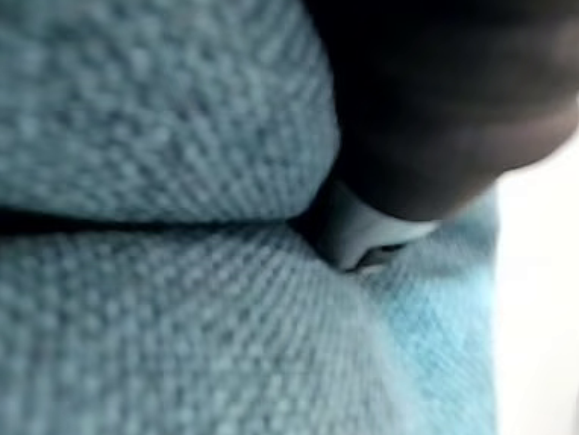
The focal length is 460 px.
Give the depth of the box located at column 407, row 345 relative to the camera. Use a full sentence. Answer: I don't see any box in this image.
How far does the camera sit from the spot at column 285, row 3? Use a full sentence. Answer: The camera sees the spot at column 285, row 3 at a depth of 2.3 inches.
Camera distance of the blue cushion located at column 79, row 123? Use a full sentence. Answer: The depth of the blue cushion located at column 79, row 123 is 2.1 inches.
